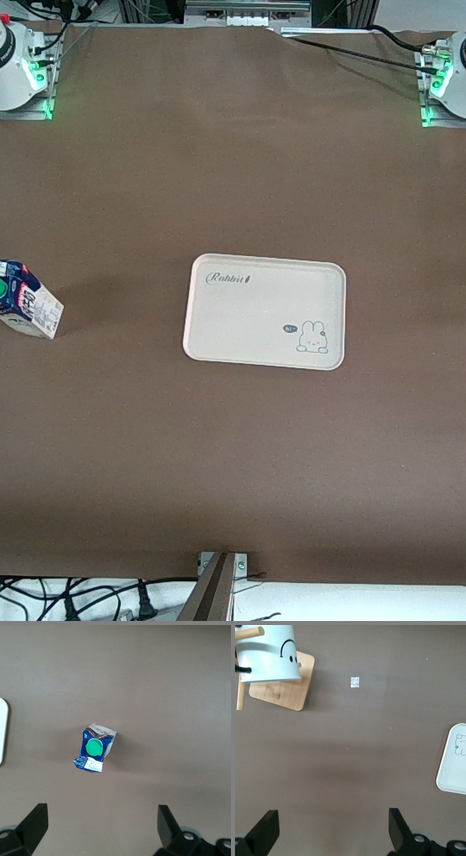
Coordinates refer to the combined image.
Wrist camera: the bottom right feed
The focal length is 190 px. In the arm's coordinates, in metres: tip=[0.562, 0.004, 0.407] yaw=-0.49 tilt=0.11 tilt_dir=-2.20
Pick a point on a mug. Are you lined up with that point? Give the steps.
Mug: at (264, 654)
Going straight down, the gripper lands at: (345, 736)
Offset right in the image ~ -0.103 m
Offset up in the image ~ 0.166 m
Image right, in the arm's axes = (cos(yaw), sin(yaw)) = (cos(-0.49), sin(-0.49)) = (0.882, -0.471)
Image up, in the arm's axes = (-sin(yaw), cos(yaw)) = (0.471, 0.882)
Move = offset right * image right + offset up * image up = -0.103 * (0.882, -0.471) + 0.166 * (0.471, 0.882) = (-0.013, 0.195) m
Goal = tip + move = (0.562, 0.004) + (-0.013, 0.195) = (0.549, 0.199) m
Distance to move = sqrt((-0.013)**2 + 0.195**2) = 0.195 m
Lined up (within 0.02 m)? 0.195 >= 0.02, so no
